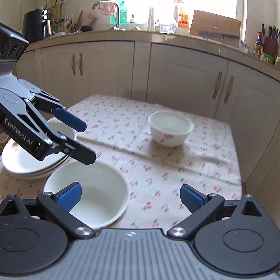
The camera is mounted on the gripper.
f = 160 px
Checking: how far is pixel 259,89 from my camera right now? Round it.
59 centimetres
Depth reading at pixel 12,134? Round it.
10 centimetres
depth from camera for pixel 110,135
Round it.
42 centimetres
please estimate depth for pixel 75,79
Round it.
94 centimetres
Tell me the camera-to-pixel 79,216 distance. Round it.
21 centimetres
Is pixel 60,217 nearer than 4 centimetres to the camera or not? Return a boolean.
False
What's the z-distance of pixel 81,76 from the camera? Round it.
92 centimetres
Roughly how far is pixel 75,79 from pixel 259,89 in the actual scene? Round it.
107 centimetres
